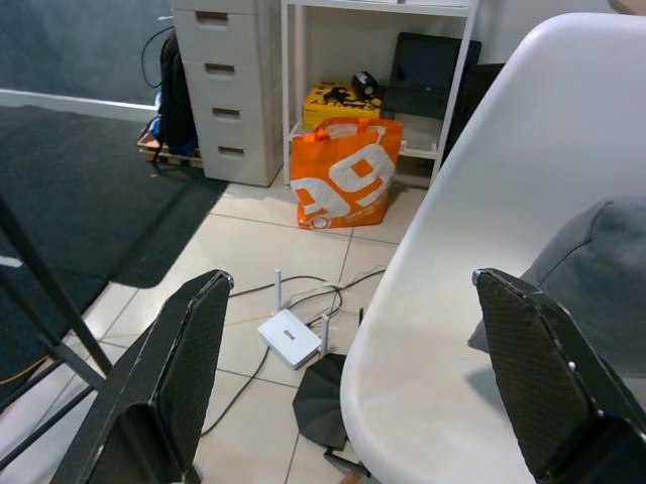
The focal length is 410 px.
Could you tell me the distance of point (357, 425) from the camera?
50.7 cm

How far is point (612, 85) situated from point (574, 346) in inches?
23.00

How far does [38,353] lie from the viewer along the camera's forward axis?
995 mm

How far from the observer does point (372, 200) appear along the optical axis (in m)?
1.281

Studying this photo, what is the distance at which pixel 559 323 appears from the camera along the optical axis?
0.079 meters

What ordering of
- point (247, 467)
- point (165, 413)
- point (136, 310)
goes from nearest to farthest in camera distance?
point (165, 413) < point (247, 467) < point (136, 310)

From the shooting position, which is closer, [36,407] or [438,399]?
[438,399]

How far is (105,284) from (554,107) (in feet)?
3.759

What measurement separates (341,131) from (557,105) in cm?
74.5

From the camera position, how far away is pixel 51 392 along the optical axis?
0.922 metres

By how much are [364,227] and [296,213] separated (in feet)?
0.773

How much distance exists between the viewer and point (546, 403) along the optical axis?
0.248ft

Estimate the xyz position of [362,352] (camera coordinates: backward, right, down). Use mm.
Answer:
(-580, 52, 155)

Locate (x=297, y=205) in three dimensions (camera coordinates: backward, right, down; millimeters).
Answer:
(-1411, -97, -125)

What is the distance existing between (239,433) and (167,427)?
3.027 ft

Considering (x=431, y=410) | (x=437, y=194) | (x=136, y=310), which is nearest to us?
(x=431, y=410)

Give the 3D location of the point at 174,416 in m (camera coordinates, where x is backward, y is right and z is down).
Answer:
(-0.071, -0.026, 0.030)

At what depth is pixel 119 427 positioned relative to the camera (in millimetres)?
63

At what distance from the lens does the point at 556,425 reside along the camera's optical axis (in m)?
0.073

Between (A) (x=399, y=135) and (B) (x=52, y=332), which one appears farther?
(A) (x=399, y=135)

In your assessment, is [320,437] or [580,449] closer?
[580,449]

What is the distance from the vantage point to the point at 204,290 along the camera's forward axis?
0.093 m
